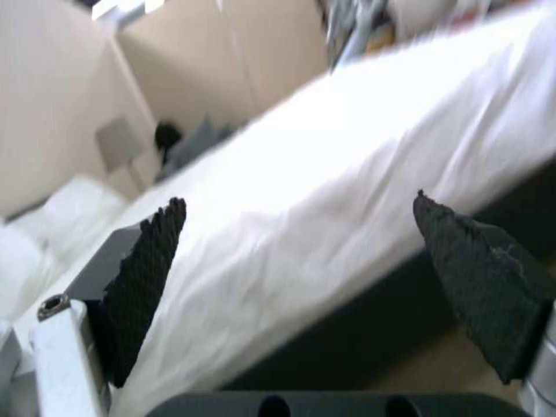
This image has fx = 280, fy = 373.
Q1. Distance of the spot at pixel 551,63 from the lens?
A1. 50.8 cm.

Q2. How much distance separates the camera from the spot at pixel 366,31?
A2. 200.4 cm.

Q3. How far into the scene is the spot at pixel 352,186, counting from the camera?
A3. 50.8 cm.

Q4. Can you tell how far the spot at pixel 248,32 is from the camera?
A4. 260.1 cm.

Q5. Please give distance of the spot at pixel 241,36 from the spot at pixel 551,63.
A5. 246.6 cm.

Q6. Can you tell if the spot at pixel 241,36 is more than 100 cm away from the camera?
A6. Yep.

